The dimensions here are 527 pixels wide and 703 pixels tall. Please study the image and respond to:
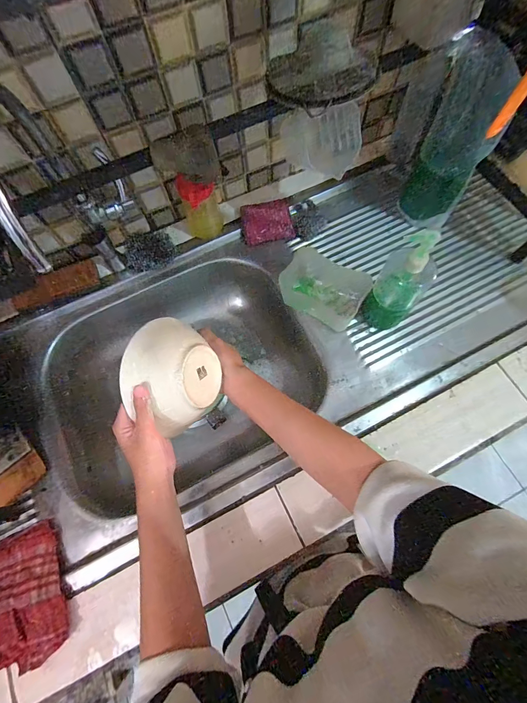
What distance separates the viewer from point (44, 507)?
0.492 meters

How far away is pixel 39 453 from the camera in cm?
51.6

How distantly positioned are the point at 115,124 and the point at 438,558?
610mm

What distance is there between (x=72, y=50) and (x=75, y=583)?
0.661m

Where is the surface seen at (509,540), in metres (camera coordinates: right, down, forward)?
(0.170, 0.131, 0.226)

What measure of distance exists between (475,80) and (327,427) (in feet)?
1.665

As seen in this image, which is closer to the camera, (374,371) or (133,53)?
(133,53)

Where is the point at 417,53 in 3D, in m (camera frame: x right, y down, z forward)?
(0.217, -0.422, 0.461)

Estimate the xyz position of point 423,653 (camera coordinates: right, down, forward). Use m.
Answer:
(0.101, 0.192, 0.207)

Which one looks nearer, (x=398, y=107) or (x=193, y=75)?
(x=193, y=75)

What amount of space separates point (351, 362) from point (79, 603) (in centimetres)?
51.9

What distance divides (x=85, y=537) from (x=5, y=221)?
43.1 centimetres

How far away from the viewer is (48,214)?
0.515m

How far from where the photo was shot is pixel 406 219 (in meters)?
0.643

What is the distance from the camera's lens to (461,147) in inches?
19.60

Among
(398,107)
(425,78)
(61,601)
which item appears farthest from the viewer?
(398,107)

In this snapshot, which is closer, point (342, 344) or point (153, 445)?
point (153, 445)

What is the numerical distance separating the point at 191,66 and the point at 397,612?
2.076 feet

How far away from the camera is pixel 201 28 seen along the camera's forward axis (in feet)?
1.321

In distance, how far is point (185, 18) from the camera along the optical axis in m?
0.388

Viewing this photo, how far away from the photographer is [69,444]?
545mm

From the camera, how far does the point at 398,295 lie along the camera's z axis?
49.3cm

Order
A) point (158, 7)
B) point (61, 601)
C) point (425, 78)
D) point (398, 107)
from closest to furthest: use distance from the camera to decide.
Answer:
point (158, 7) → point (61, 601) → point (425, 78) → point (398, 107)
